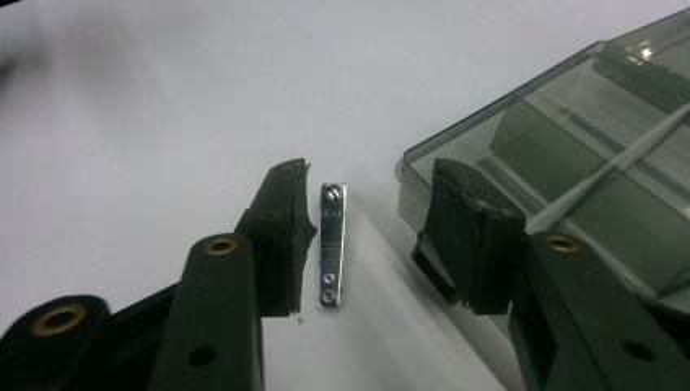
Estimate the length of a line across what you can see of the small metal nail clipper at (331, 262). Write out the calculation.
Actual span ≈ 5.6 cm
Edge pixels: (330, 307), (334, 183)
Apparent span = √((334 − 330)² + (307 − 183)²) = 124 px
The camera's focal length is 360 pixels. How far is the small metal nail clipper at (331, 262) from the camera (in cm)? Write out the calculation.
Depth = focal length × actual span ÷ apparent span = 360 × 5.6 ÷ 124 = 16.3 cm
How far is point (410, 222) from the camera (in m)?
0.157
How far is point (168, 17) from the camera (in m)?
0.278
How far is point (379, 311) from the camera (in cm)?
14.5
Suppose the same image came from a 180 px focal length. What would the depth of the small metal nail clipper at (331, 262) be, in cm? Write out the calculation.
Depth = focal length × actual span ÷ apparent span = 180 × 5.6 ÷ 124 = 8.1 cm
